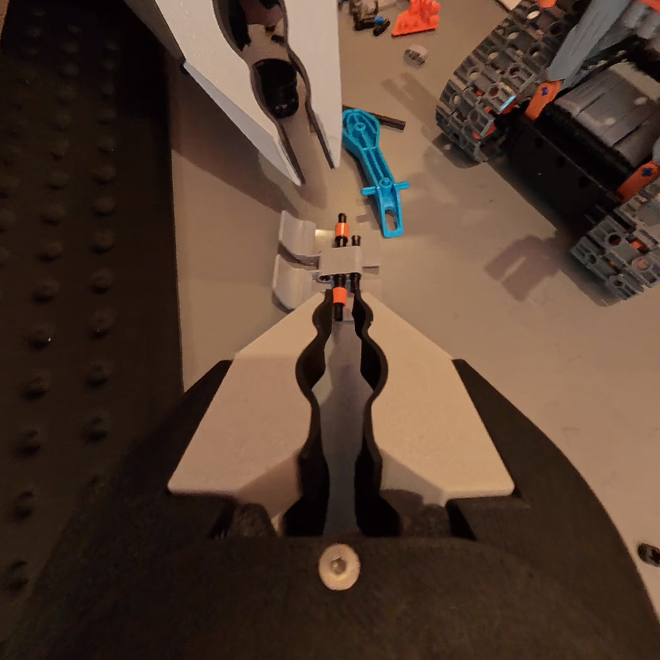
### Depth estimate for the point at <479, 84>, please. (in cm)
19 cm.

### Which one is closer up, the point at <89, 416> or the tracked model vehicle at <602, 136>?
The point at <89, 416>.

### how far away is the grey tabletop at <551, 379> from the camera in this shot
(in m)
0.17 m.

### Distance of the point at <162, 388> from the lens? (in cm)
15 cm.

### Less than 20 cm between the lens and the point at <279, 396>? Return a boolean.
True

